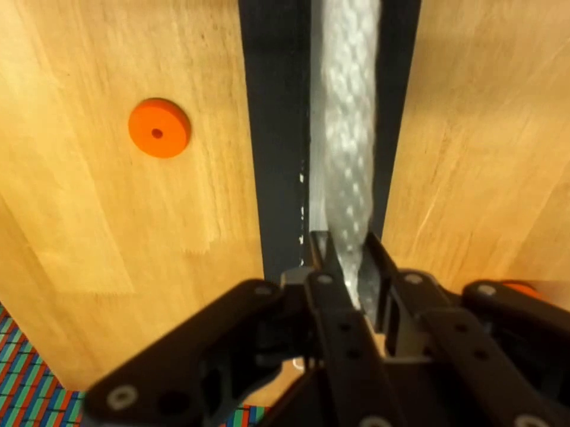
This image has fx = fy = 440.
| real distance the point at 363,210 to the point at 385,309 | 34 mm |
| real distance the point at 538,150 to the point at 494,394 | 232 mm |
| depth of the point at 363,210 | 150 mm |
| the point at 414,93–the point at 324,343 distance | 192 mm |
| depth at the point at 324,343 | 92 mm |
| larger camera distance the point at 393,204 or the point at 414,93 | the point at 393,204 |
